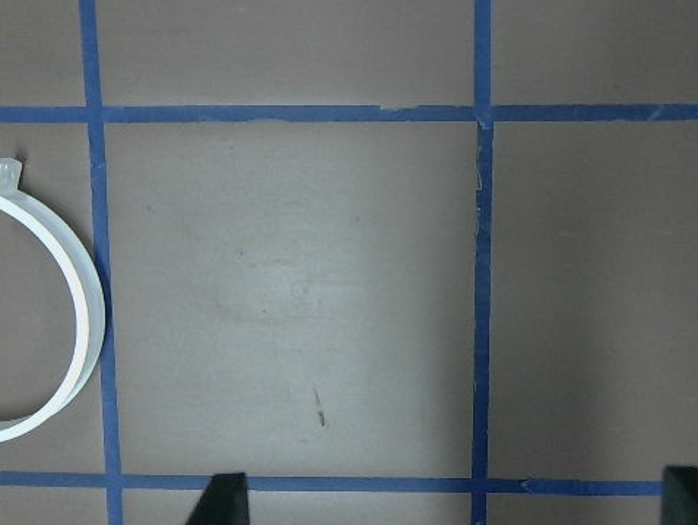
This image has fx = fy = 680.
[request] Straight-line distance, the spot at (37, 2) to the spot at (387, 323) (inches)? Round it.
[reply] 11 in.
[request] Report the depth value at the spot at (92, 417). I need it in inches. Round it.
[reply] 18 in.
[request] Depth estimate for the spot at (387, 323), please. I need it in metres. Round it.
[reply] 0.43 m.
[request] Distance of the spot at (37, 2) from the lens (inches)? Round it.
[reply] 17 in.
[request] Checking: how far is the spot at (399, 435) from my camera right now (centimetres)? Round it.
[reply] 44 cm.
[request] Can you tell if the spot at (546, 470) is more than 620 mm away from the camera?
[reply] No.
